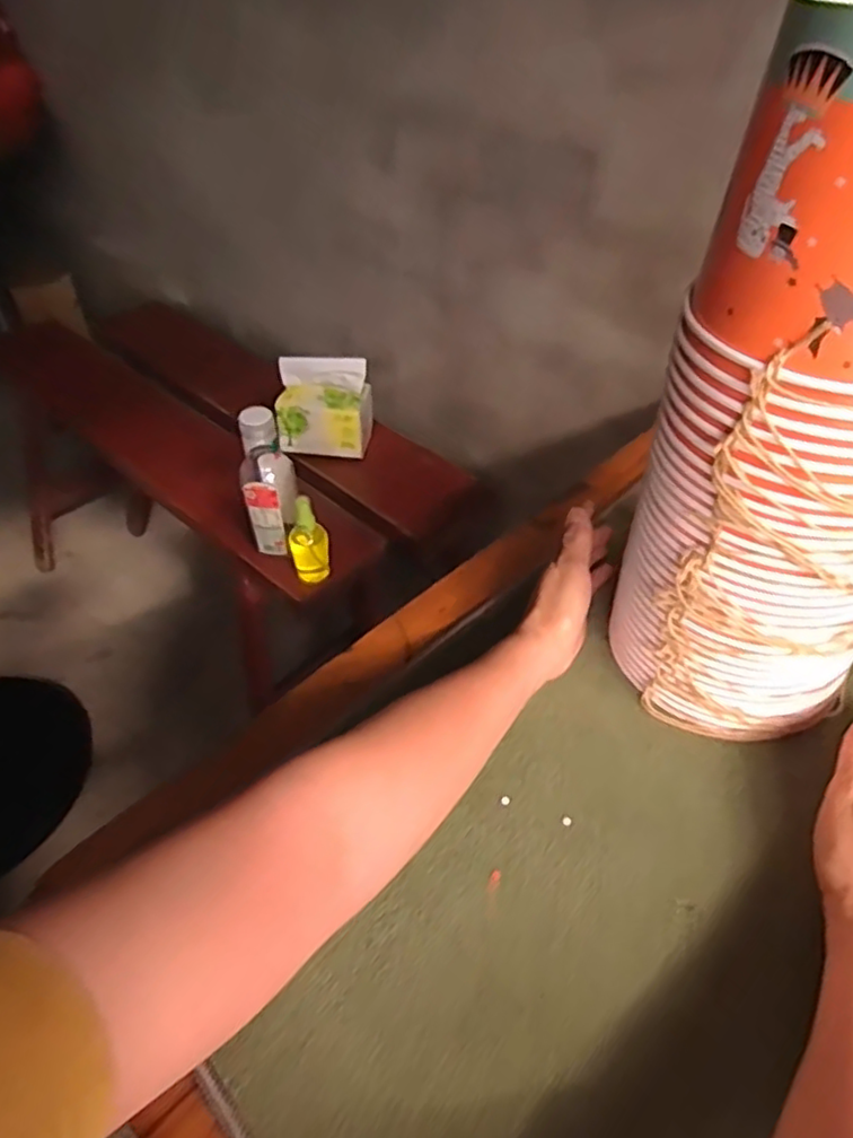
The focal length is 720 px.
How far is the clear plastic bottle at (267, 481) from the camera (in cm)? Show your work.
Endpoints: (258, 406), (277, 556)
Physical span ≈ 19.3 cm
Span in pixels = sqrt((277 - 258)^2 + (556 - 406)^2) = 151 px
Depth = focal length * physical span / span in pixels = 720 * 19.3 / 151 = 92.0 cm
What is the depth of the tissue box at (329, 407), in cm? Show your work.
Endpoints: (323, 357), (323, 457)
Physical span ≈ 15.0 cm
Span in pixels = 457 - 357 = 100 px
Depth = focal length * physical span / span in pixels = 720 * 15.0 / 100 = 108.0 cm
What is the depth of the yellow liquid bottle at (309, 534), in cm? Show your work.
Endpoints: (301, 494), (314, 584)
Physical span ≈ 11.4 cm
Span in pixels = sqrt((314 - 301)^2 + (584 - 494)^2) = 91 px
Depth = focal length * physical span / span in pixels = 720 * 11.4 / 91 = 90.2 cm
